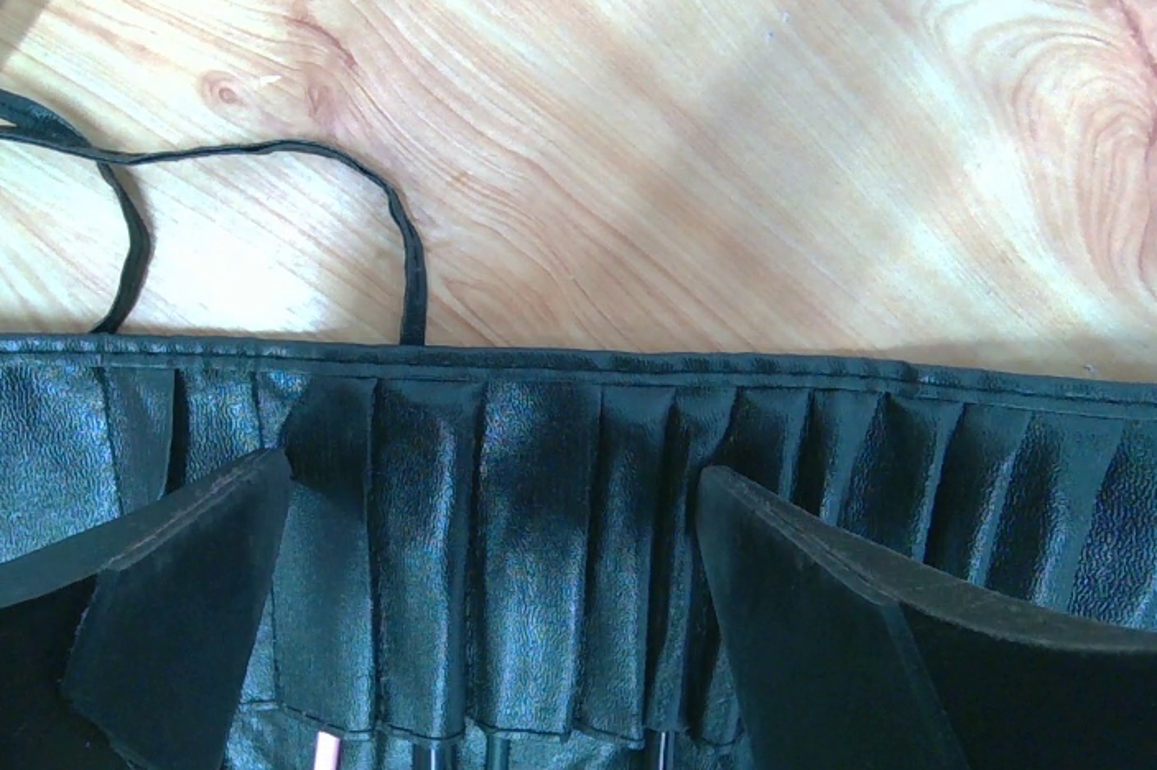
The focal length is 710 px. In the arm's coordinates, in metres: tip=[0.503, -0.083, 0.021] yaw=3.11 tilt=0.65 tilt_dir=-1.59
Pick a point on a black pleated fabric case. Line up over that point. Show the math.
Black pleated fabric case: at (487, 607)
Where the gripper would land: (489, 477)
Gap right in the image ≈ 0.000 m
Gap up in the image ≈ -0.024 m
Image right, in the arm's axes = (cos(yaw), sin(yaw)) = (cos(3.11), sin(3.11)) = (-1.000, 0.032)
Image up, in the arm's axes = (-sin(yaw), cos(yaw)) = (-0.032, -1.000)
Move = gap right · image right + gap up · image up = 0.000 · (-1.000, 0.032) + (-0.024) · (-0.032, -1.000) = (0.001, 0.024) m
New position = tip + move = (0.503, -0.083) + (0.001, 0.024) = (0.504, -0.059) m
Length of the move = √(0.001² + 0.024²) = 0.024 m
Already lined up (within 0.02 m)? 0.024 ≥ 0.02, so no
